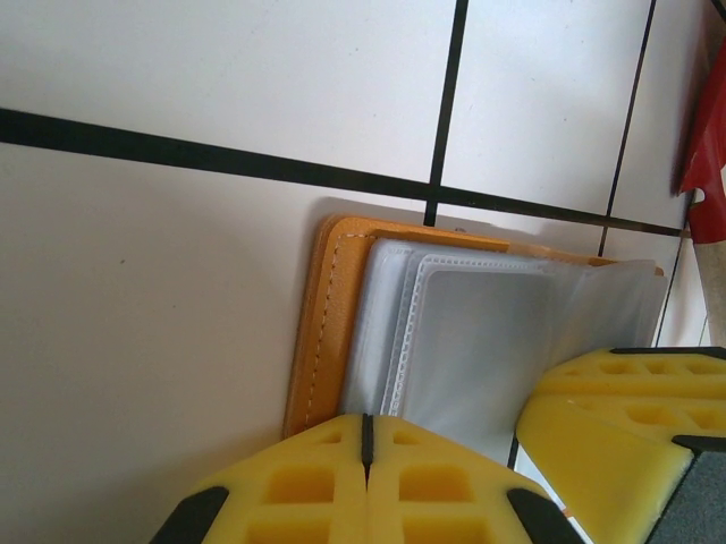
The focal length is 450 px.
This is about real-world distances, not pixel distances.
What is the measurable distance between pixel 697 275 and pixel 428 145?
251mm

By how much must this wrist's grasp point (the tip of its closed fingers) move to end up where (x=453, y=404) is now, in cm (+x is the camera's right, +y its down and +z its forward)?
(2.1, -0.3, 1.4)

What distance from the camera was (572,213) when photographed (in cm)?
14.8

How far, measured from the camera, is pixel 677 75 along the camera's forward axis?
0.18 meters

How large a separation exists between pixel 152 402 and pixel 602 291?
5.44 inches

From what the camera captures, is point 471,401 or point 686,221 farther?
point 686,221

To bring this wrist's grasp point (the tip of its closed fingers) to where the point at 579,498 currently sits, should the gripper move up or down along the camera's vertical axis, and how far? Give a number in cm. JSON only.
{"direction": "down", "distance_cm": 2.2}

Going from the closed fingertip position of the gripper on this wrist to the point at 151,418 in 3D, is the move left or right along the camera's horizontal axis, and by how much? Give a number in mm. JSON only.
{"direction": "left", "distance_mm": 35}

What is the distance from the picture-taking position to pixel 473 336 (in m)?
0.11

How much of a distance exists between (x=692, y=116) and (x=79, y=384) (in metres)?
0.25

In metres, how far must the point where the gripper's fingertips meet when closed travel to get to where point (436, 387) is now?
0.02

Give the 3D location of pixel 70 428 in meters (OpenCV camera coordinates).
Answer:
(-0.042, 0.022, 0.064)

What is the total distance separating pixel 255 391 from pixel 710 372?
4.98 inches

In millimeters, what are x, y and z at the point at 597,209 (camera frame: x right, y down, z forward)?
(84, -23, 159)

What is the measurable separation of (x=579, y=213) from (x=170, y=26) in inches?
5.33

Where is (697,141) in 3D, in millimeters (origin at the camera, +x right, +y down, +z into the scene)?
(151, -60, 199)

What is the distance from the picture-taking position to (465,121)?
0.343ft

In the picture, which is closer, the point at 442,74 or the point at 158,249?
the point at 158,249

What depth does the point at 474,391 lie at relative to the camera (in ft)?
0.37

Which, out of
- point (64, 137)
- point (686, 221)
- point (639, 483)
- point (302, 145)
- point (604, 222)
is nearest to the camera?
point (64, 137)

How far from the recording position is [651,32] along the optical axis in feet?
0.52

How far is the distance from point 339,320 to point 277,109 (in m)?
0.04

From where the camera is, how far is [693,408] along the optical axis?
0.11 meters

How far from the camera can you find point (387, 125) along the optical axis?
0.09 m

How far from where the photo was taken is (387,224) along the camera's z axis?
0.09 meters

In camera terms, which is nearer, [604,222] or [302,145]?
[302,145]

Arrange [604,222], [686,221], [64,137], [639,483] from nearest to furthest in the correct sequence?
[64,137] → [639,483] → [604,222] → [686,221]
